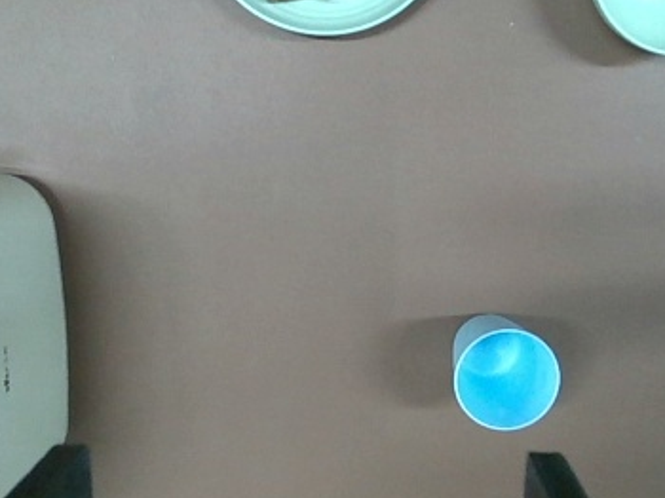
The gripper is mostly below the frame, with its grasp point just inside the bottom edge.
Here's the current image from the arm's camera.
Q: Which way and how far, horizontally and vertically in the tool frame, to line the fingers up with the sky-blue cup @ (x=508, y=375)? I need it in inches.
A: right 5.2 inches, down 4.1 inches
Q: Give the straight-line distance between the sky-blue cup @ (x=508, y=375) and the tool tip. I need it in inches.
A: 17.7 inches
